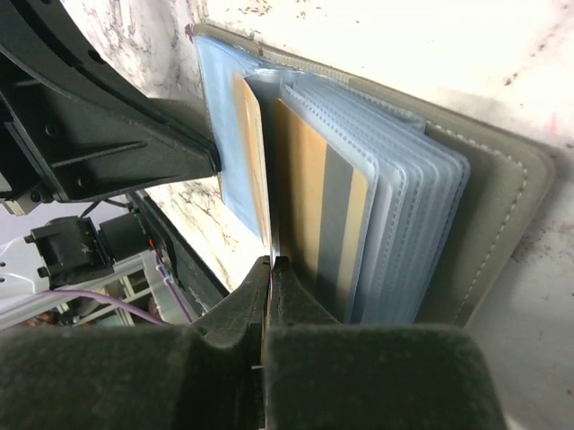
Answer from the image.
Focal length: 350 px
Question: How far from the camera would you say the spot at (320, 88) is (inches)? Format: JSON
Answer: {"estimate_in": 4.2}

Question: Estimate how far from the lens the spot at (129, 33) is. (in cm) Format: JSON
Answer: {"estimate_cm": 26.7}

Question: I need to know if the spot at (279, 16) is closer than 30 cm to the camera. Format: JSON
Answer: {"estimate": true}

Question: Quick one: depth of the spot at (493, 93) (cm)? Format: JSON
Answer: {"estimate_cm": 7.5}

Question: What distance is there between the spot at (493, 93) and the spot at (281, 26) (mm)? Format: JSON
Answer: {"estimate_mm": 78}

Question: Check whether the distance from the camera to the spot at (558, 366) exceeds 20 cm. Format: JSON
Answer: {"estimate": false}

